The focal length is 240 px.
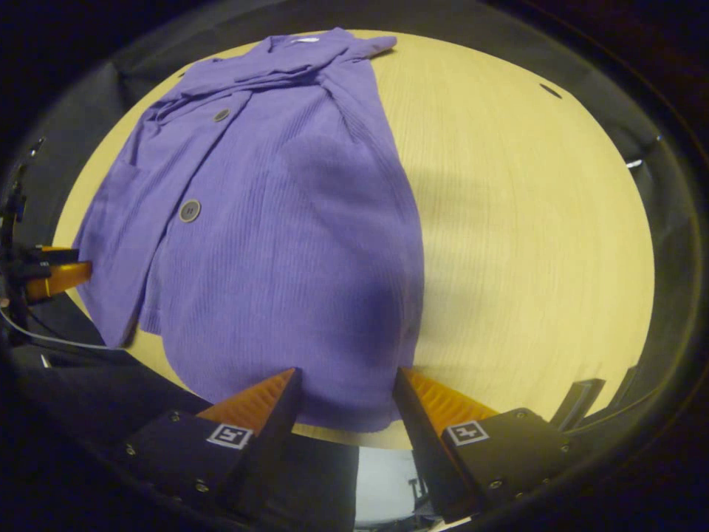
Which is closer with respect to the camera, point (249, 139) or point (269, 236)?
point (269, 236)

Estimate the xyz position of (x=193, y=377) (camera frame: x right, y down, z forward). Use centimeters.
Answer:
(-12.4, 9.7, 13.2)

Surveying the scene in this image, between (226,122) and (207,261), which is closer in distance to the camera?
(207,261)

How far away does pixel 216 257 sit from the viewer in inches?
5.65

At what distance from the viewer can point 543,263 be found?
14.0 cm

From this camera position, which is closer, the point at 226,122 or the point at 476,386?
the point at 476,386

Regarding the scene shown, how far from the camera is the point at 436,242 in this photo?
149 mm

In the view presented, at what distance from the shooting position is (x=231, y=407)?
83mm

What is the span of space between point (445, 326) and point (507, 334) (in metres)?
0.05

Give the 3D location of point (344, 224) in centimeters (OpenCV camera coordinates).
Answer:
(-0.6, -2.8, 14.2)

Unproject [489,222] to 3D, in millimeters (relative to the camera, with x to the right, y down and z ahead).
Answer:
(97, -36, 149)

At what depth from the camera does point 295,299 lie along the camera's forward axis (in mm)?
137

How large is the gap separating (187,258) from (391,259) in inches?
5.78

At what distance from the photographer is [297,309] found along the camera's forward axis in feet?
0.45

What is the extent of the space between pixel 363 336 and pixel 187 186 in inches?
7.98

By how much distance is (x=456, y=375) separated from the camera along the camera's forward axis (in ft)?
0.43

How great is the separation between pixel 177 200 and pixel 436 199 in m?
0.21

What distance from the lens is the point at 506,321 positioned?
5.30 inches

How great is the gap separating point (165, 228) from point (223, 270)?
86mm

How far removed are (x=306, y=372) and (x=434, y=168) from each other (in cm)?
18.6

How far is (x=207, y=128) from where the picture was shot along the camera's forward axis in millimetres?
176
